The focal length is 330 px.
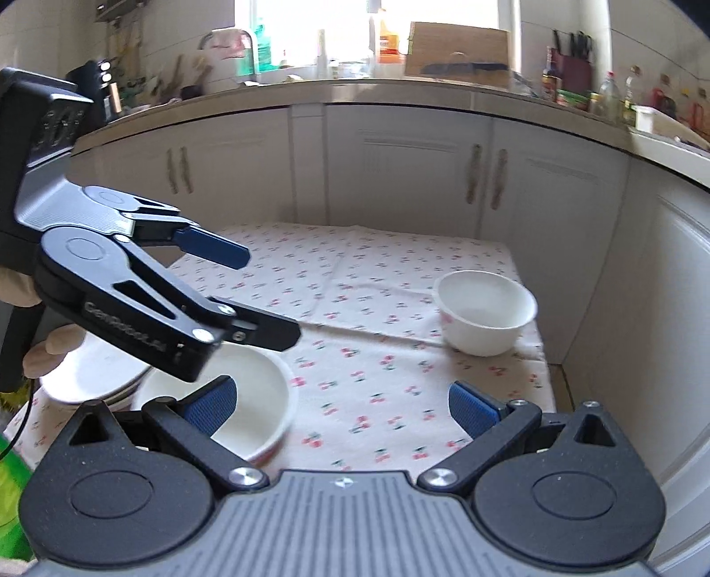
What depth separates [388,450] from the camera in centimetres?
24.0

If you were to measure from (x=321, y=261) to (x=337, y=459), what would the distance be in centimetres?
32.8

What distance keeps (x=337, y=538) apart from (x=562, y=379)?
3.618 feet

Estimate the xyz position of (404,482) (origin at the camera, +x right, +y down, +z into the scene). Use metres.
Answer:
(0.010, 0.031, 0.051)

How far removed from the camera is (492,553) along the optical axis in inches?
1.26

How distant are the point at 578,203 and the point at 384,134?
0.498 metres

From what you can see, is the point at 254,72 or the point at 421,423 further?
the point at 254,72

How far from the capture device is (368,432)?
25.6 cm

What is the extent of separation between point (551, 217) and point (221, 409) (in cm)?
81.6

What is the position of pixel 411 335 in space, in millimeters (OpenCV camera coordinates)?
(73, 34, 355)

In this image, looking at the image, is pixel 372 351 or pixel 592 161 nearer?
pixel 372 351

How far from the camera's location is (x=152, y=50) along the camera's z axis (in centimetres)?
101.5

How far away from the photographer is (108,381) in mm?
285

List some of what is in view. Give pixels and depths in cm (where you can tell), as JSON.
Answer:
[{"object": "table", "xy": [400, 248], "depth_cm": 53.2}, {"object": "wide white bowl", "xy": [261, 390]}]

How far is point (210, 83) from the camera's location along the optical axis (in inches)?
43.15

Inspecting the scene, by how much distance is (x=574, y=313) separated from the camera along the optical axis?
0.781 meters

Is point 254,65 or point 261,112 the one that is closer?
point 261,112

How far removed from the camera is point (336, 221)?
82.8 centimetres
